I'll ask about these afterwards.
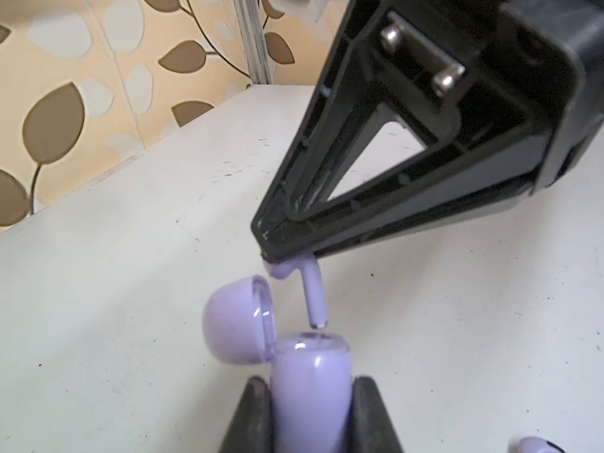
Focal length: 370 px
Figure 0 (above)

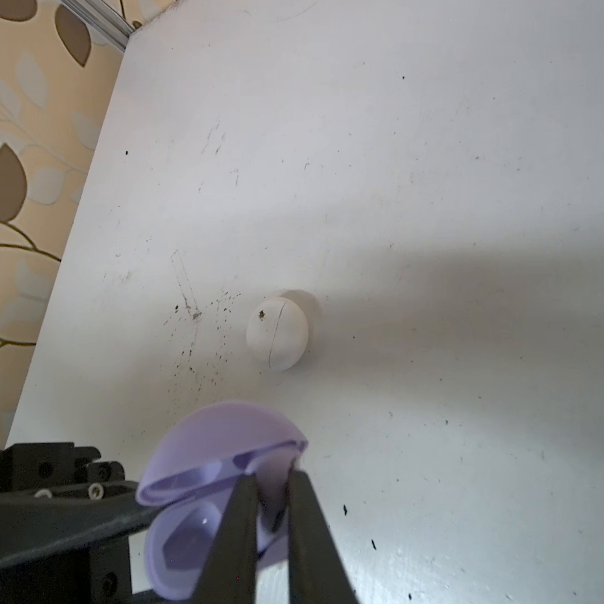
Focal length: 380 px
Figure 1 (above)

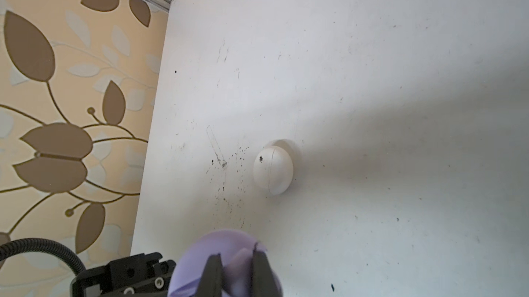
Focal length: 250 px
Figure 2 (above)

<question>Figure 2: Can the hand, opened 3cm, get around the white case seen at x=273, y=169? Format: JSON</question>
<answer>{"answer": false}</answer>
